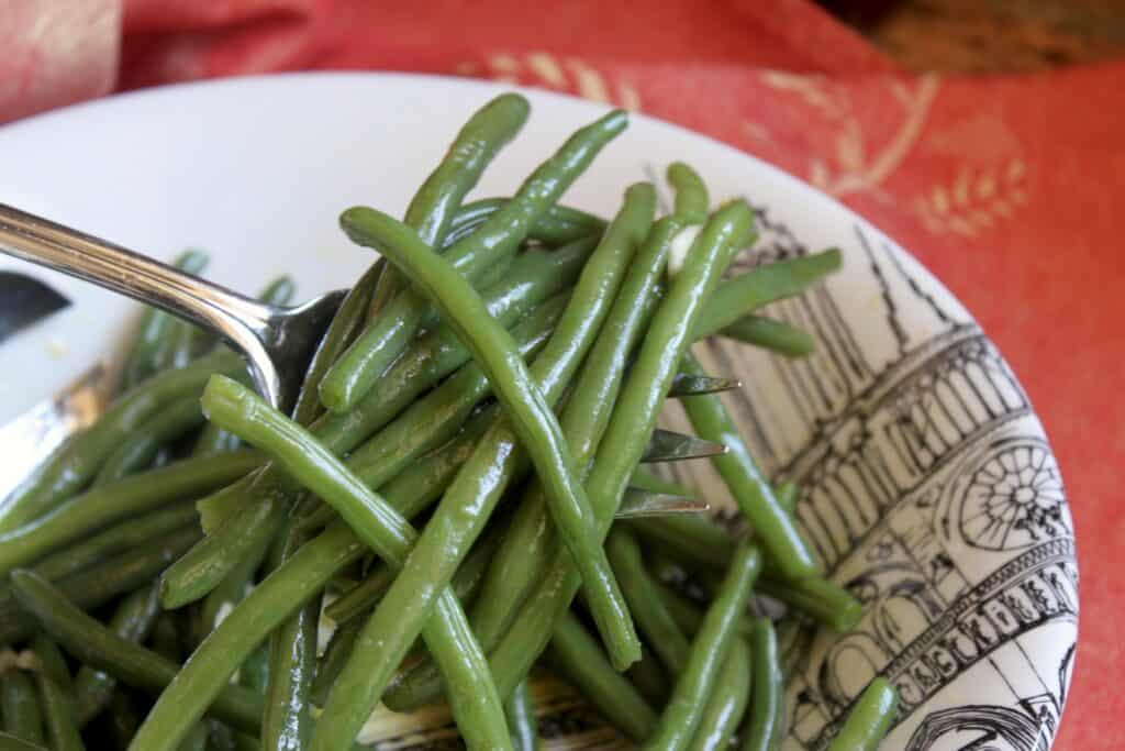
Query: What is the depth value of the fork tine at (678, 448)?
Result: roughly 32.8 centimetres
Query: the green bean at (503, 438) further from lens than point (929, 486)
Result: no
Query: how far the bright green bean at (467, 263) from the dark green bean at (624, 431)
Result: roughly 4.2 centimetres
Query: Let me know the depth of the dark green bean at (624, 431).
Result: roughly 31.6 centimetres
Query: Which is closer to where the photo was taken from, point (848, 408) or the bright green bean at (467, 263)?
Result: the bright green bean at (467, 263)
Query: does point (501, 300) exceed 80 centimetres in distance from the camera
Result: no
